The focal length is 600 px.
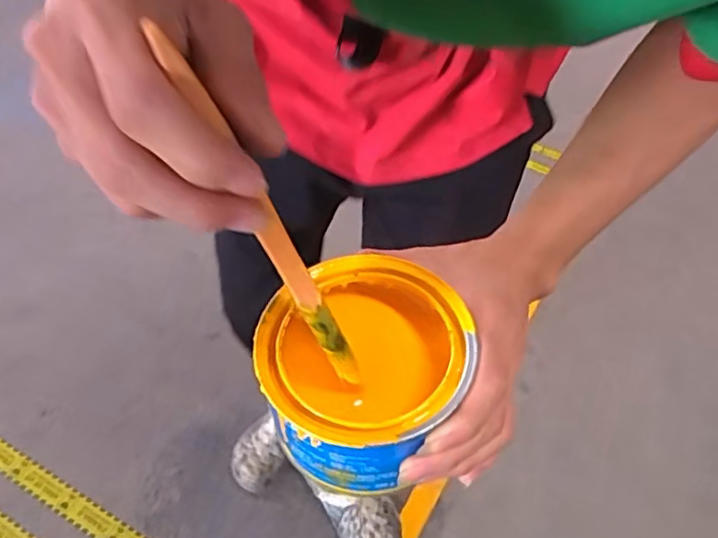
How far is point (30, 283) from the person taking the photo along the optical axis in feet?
4.83

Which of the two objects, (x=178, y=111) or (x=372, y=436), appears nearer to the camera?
(x=178, y=111)

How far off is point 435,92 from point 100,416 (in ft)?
3.26

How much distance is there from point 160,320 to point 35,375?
0.905ft

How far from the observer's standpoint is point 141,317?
1382 millimetres

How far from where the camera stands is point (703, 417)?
1423 millimetres

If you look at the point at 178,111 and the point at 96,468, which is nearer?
the point at 178,111

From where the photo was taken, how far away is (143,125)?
0.18 metres

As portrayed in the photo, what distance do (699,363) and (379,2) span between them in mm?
1469

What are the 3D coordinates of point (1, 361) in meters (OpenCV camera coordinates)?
(-0.764, 0.198, 1.279)

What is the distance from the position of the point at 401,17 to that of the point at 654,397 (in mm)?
1342

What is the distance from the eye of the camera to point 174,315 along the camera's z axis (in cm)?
137.8

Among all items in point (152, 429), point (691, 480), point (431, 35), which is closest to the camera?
point (431, 35)

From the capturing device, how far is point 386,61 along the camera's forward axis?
505 millimetres

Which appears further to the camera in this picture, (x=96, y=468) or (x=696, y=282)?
(x=696, y=282)

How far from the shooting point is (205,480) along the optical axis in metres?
1.13

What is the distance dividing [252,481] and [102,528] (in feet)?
0.90

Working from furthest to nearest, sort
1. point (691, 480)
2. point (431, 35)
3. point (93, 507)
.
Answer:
point (691, 480)
point (93, 507)
point (431, 35)

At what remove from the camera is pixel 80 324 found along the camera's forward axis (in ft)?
4.48

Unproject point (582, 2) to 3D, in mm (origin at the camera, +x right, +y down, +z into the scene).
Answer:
(114, -137, 313)

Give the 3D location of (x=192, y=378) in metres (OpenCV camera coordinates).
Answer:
(-0.354, 0.232, 1.275)

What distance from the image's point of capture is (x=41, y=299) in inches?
56.55

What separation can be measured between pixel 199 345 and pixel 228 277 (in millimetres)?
649
